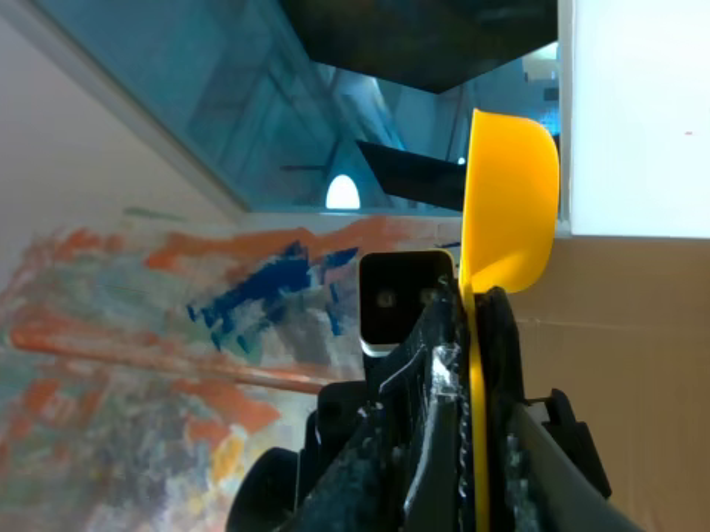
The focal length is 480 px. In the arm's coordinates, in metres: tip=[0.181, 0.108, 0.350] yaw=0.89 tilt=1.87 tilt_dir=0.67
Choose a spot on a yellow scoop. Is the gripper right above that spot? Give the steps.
Yellow scoop: at (511, 204)
Going straight down, the gripper lands: right of the image
Error right in the image: about 0.032 m (measured in the arm's xy plane; from this camera angle, the point appears left of the landing spot)
Error up in the image: about -0.043 m
Image right, in the arm's axes = (cos(yaw), sin(yaw)) = (cos(0.89), sin(0.89)) = (0.629, 0.777)
Image up, in the arm's axes = (-sin(yaw), cos(yaw)) = (-0.777, 0.629)
Move = error right * image right + error up * image up = 0.032 * (0.629, 0.777) + (-0.043) * (-0.777, 0.629) = (0.054, -0.002) m
New position = tip + move = (0.181, 0.108) + (0.054, -0.002) = (0.235, 0.106) m
Length of the move = sqrt(0.054^2 + (-0.002)^2) = 0.054 m
Lined up (within 0.02 m)? 0.054 >= 0.02, so no
